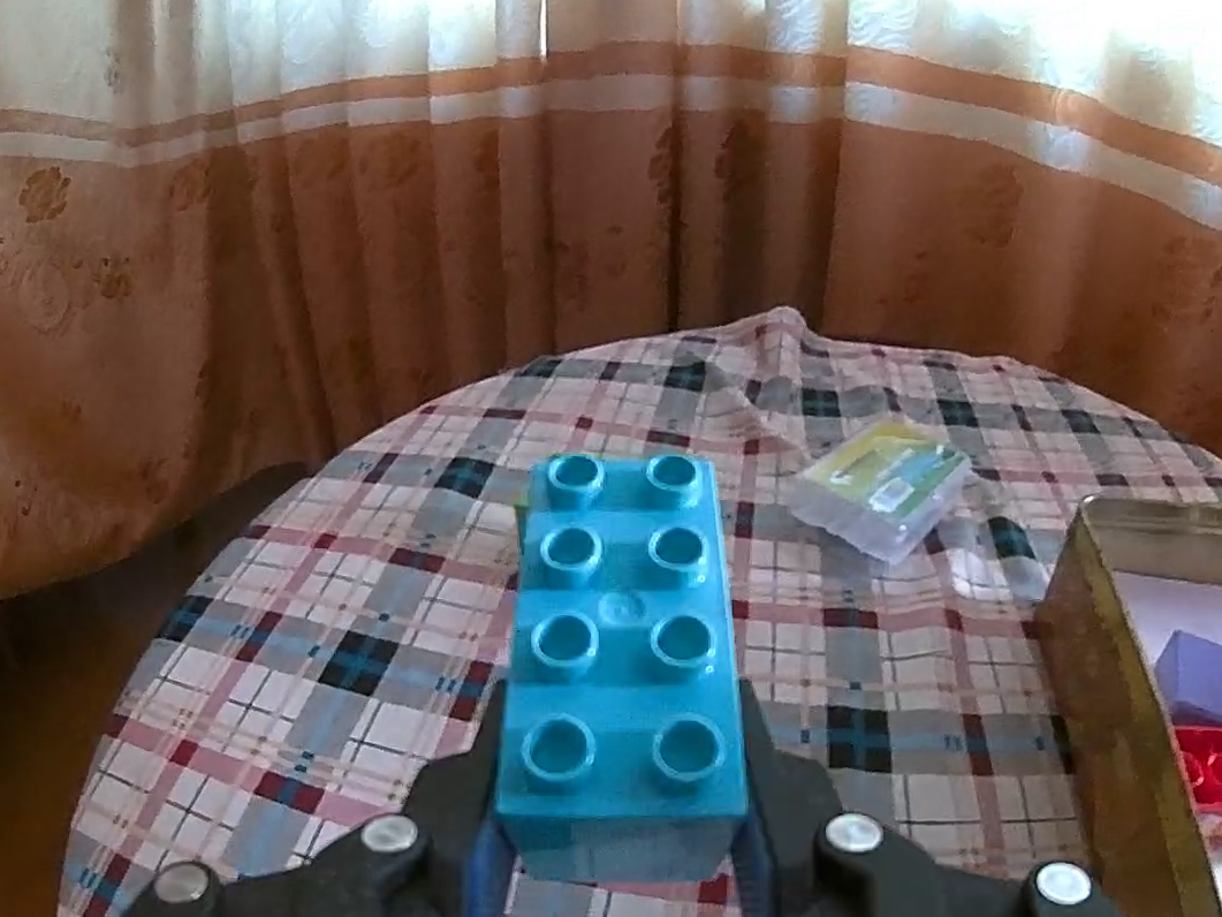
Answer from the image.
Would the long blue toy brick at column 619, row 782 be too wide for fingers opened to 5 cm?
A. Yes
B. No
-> B.
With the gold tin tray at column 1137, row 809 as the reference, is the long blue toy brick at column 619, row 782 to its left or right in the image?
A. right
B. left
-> B.
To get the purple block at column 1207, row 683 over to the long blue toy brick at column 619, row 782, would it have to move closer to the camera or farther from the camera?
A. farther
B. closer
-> B.
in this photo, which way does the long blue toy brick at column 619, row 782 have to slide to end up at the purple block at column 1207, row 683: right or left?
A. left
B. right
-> B.
